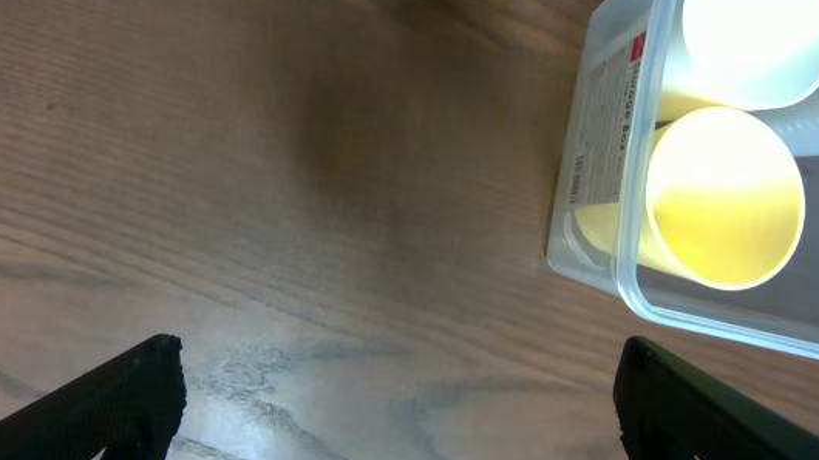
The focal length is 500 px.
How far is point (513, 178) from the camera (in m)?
0.292
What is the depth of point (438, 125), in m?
0.289
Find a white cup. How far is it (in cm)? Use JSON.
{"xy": [754, 36], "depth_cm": 22.2}
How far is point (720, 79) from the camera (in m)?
0.216
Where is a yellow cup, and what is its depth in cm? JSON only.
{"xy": [723, 210], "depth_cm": 23.9}
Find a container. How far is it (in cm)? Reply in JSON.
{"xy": [810, 315], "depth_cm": 30.9}
